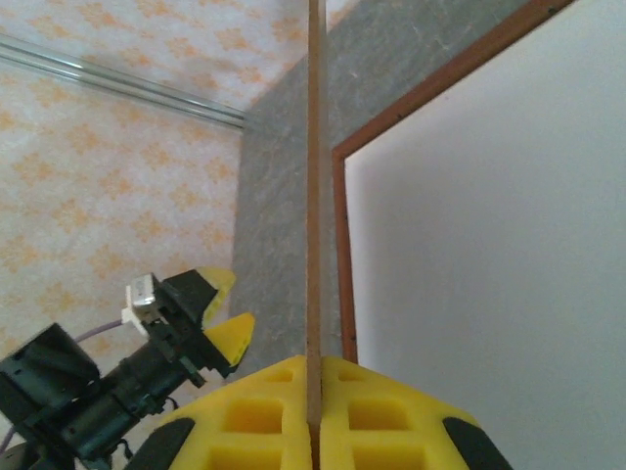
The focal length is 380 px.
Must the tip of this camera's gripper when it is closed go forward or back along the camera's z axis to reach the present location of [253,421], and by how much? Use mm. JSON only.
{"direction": "back", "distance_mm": 21}

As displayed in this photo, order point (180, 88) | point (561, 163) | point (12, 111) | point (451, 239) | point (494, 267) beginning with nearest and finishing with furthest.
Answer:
point (561, 163)
point (494, 267)
point (451, 239)
point (12, 111)
point (180, 88)

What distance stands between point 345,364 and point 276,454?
31 mm

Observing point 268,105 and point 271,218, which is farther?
point 268,105

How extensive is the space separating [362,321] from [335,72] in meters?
0.328

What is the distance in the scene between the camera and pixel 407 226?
1.196ft

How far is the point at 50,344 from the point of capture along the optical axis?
13.16 inches

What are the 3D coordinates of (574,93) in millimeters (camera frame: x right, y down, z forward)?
(171, -92, 252)

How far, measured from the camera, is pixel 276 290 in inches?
22.62

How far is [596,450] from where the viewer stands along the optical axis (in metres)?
0.217

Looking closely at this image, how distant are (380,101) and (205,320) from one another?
0.295 meters

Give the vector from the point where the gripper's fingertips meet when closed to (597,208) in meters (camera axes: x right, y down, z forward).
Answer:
(0.172, -0.050, 0.140)

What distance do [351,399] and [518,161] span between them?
0.265 metres

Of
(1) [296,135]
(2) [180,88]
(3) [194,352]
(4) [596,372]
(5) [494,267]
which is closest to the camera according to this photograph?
(4) [596,372]

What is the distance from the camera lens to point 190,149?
0.784 m

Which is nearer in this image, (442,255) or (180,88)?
(442,255)

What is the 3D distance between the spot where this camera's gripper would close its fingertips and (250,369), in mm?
566

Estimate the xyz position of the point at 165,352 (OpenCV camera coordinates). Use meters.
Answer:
(-0.139, 0.111, 0.349)

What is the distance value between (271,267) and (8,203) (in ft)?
1.435

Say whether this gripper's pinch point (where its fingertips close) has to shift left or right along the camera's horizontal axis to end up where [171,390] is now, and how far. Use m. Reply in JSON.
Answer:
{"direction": "left", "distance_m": 0.143}

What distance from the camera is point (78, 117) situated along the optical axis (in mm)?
682

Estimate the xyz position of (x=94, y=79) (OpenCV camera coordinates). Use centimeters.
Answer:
(-40.5, -27.6, 68.9)

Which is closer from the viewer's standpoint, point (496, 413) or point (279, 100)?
point (496, 413)

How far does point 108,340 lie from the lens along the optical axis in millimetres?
652

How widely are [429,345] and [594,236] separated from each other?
0.494 ft

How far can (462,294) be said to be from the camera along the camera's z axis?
12.00 inches

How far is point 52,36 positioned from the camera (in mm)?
620
